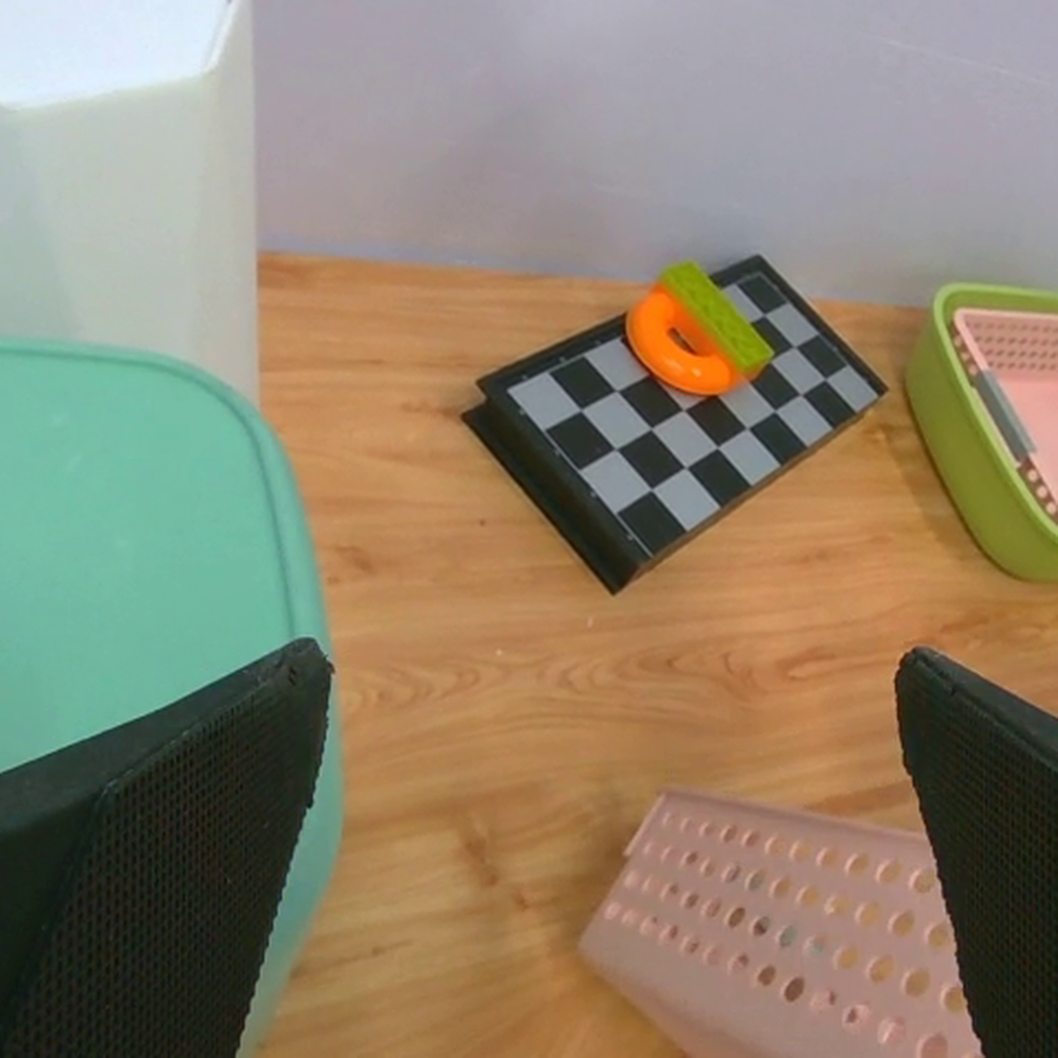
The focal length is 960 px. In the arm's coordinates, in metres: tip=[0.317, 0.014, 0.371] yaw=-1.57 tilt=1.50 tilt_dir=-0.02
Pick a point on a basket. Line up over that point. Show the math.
Basket: pixel (768, 935)
Where the gripper would land: (325, 1017)
Offset right in the picture ≈ 0.167 m
Offset up in the picture ≈ 0.029 m
Picture right, in the arm's axes = (cos(yaw), sin(yaw)) = (cos(-1.57), sin(-1.57)) = (0.001, -1.000)
Picture up, in the arm's axes = (-sin(yaw), cos(yaw)) = (1.000, 0.001)
Move = offset right × picture right + offset up × picture up = 0.167 × (0.001, -1.000) + 0.029 × (1.000, 0.001) = (0.029, -0.167) m
New position = tip + move = (0.317, 0.014) + (0.029, -0.167) = (0.346, -0.153) m
Distance to move = √(0.029² + (-0.167)²) = 0.169 m
Lined up already (within 0.02 m)? 0.169 ≥ 0.02, so no
